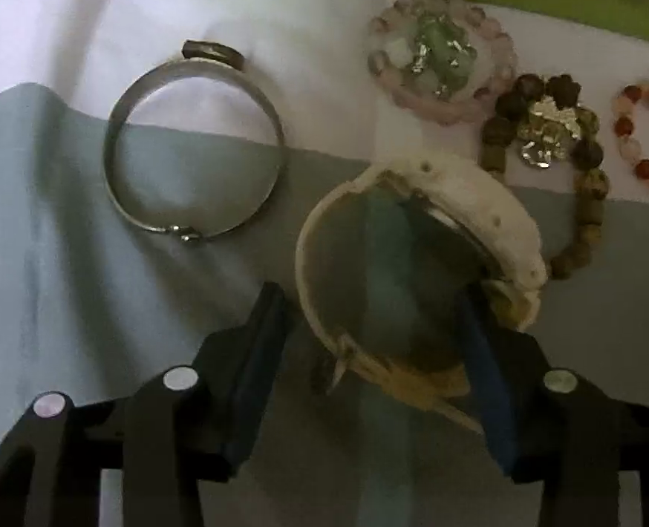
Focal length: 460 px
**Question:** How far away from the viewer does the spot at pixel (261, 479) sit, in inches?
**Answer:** 4.7in

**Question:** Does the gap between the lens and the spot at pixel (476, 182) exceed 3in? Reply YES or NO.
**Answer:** YES

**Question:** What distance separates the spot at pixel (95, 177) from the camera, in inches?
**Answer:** 5.2in

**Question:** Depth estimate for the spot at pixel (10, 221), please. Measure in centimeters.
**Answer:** 12.6cm

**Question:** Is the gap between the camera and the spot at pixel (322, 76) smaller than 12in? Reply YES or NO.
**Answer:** YES

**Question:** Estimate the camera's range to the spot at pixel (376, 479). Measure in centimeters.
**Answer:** 12.1cm

